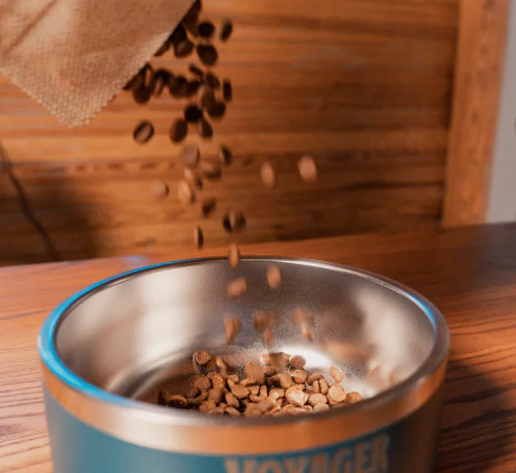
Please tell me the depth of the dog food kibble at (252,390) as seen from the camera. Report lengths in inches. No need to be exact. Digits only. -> 17
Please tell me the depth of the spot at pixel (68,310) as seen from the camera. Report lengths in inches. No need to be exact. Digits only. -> 14
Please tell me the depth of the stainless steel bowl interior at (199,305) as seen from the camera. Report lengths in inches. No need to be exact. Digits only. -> 17
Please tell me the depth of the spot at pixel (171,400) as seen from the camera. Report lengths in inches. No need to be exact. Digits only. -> 16
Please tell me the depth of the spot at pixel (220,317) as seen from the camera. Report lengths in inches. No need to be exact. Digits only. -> 17
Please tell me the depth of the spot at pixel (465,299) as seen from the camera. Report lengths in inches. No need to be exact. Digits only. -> 21
